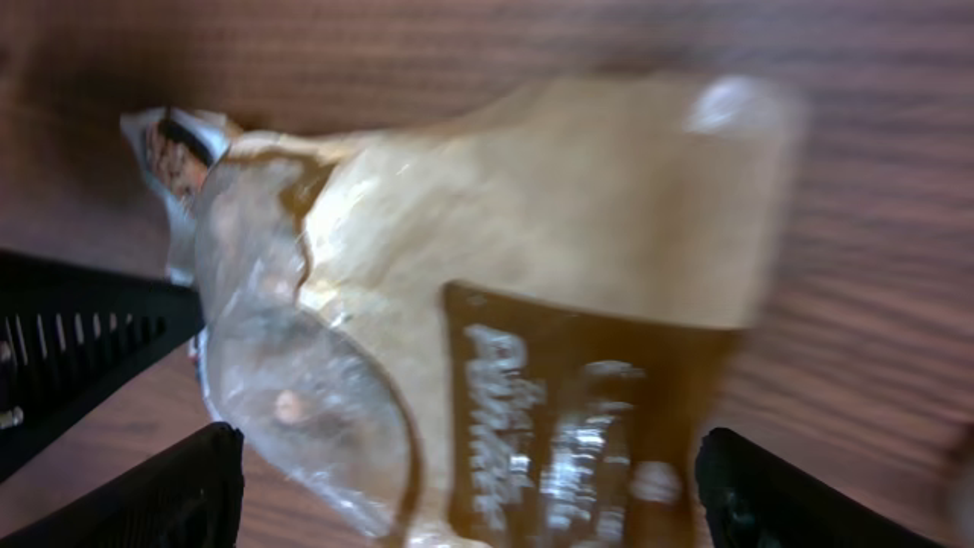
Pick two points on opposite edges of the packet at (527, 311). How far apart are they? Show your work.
Physical size ≈ 19.3 cm
Endpoints: (207, 314), (756, 309)
Size in pixels = √((756 - 207)² + (314 - 309)²) = 549 px
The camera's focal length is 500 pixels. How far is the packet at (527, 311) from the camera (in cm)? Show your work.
Depth = focal length × physical size / size in pixels = 500 × 19.3 / 549 = 17.6 cm
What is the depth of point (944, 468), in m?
0.151
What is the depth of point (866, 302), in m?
0.144
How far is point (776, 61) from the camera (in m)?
0.133
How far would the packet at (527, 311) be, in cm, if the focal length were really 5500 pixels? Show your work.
Depth = focal length × physical size / size in pixels = 5500 × 19.3 / 549 = 193.4 cm
